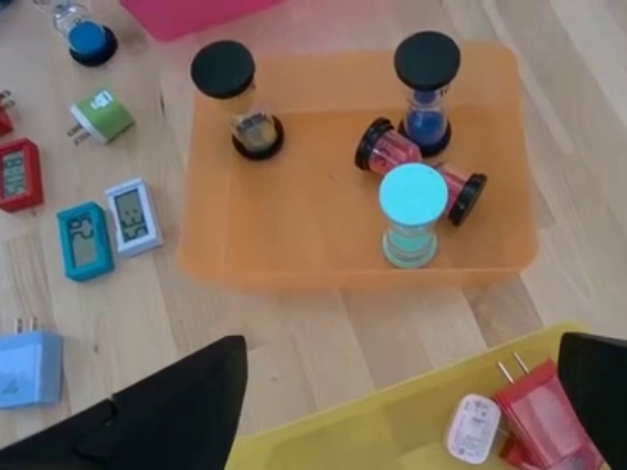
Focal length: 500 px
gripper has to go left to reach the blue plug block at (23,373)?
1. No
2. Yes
2
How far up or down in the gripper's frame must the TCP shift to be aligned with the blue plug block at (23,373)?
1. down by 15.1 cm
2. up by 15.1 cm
1
